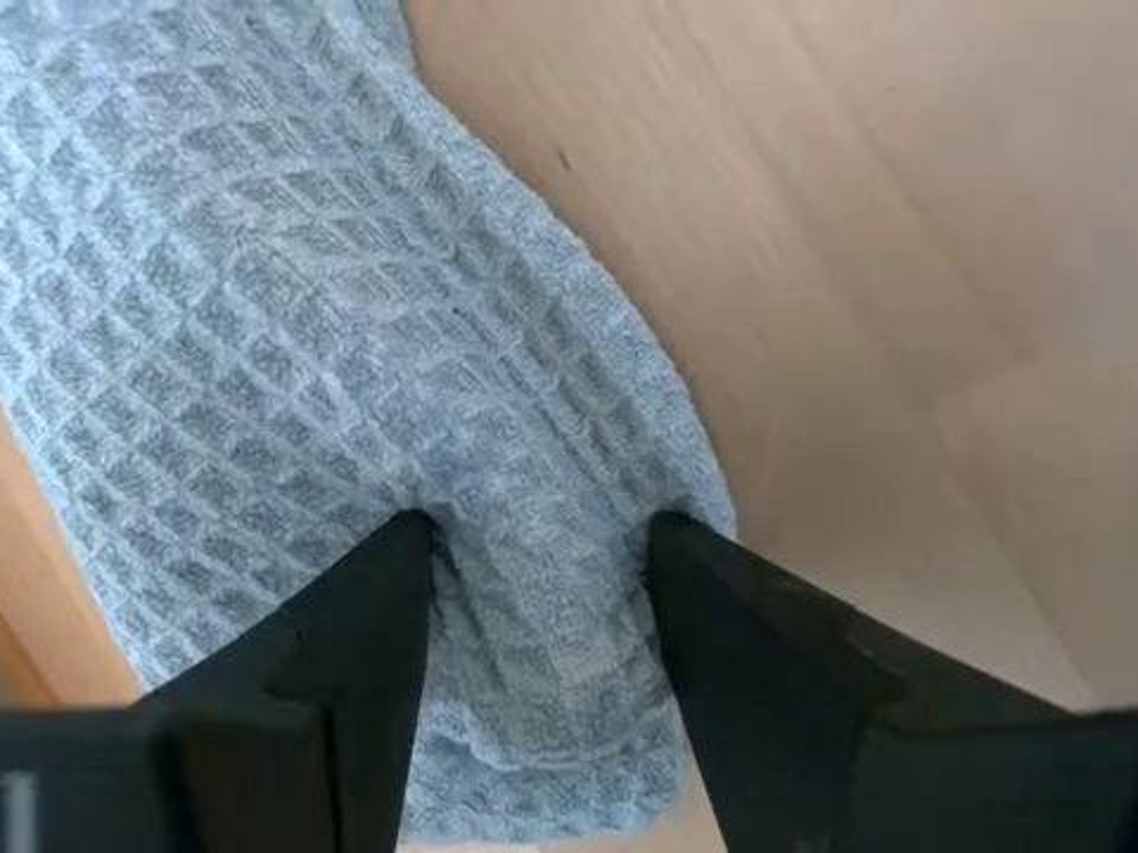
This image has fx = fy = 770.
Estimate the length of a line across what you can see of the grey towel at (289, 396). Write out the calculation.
True span ≈ 8.7 cm
Edge pixels: (56, 511), (584, 251)
Span in the image = sqrt((584 - 56)^2 + (511 - 251)^2) = 589 px
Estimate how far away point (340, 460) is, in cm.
10.2
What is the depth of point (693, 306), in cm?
10.2
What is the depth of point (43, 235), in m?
0.106
